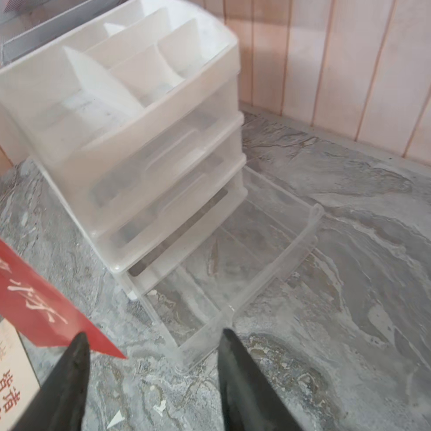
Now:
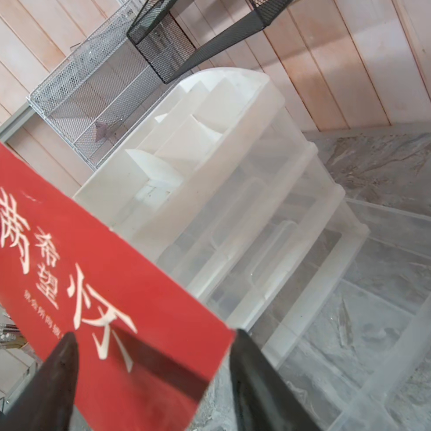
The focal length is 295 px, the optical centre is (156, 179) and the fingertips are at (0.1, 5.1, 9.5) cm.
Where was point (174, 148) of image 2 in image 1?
[130, 71]
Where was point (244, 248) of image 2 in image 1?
[165, 189]
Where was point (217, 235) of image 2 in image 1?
[149, 170]
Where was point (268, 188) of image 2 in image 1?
[197, 141]
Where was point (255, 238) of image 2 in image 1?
[175, 182]
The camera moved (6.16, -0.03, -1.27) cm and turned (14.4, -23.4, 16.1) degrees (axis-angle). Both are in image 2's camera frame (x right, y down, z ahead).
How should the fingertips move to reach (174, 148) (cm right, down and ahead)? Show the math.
Match in image 1: (130, 71)
Lens distortion: small
Without the rotation = (130, 71) rotated by (-14.4, 23.4, -16.1) degrees = (232, 142)
Parallax in x = 232 - 174 = 58 px
Pixels from centre = 232 - 156 = 76 px
Depth = (focal length * move right - pixels from centre * move ahead) / parallax = (295 * 6.16 - 76 * (-1.27)) / 58 = (1817.2 - (-96.52)) / 58 = 1913.72 / 58 = 33.0 cm
Right of the camera ≈ 2.0 cm
Down from the camera ≈ -3.3 cm
Offset = (right, down, depth) - fingertips = (2.0, -3.3, 33.0) - (0.1, 5.1, 9.5) = (1.9, -8.4, 23.5) cm
Between the fingers? no
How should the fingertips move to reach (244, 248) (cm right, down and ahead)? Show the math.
Match in image 1: (165, 189)
Lens distortion: small
Without the rotation = (165, 189) rotated by (-14.4, 23.4, -16.1) degrees = (311, 249)
Parallax in x = 311 - 244 = 67 px
Pixels from centre = 311 - 156 = 155 px
Depth = (focal length * move right - pixels from centre * move ahead) / parallax = (295 * 6.16 - 155 * (-1.27)) / 67 = (1817.2 - (-196.85)) / 67 = 2014.05 / 67 = 30.1 cm
Right of the camera ≈ 9.0 cm
Down from the camera ≈ 6.6 cm
Offset = (right, down, depth) - fingertips = (9.0, 6.6, 30.1) - (0.1, 5.1, 9.5) = (8.9, 1.5, 20.6) cm
Between the fingers? no
